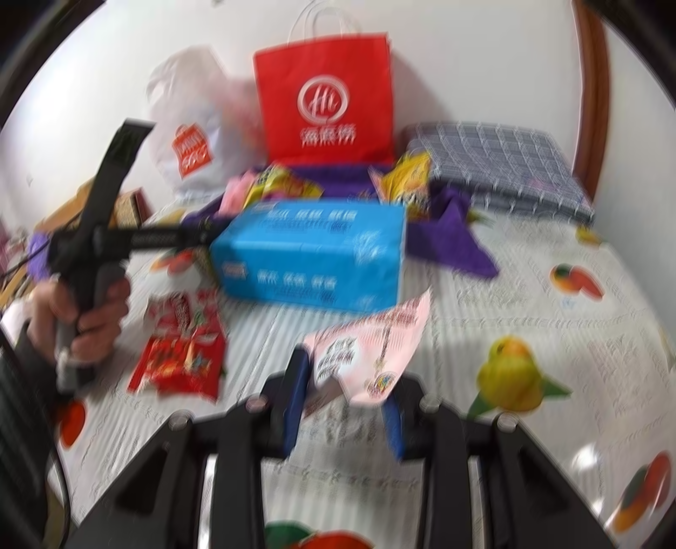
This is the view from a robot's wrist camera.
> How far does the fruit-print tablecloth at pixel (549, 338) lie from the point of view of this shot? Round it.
16 centimetres
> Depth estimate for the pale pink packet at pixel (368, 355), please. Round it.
9 centimetres
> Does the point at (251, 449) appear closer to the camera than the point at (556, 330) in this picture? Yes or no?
yes
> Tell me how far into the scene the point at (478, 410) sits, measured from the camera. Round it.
13 centimetres
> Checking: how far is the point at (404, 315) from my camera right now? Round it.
10 centimetres
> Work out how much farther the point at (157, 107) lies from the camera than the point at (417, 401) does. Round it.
23 centimetres
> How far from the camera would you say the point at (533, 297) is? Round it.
19 centimetres
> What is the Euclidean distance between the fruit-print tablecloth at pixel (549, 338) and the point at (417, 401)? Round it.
16 centimetres
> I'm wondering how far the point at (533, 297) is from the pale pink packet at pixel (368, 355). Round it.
20 centimetres
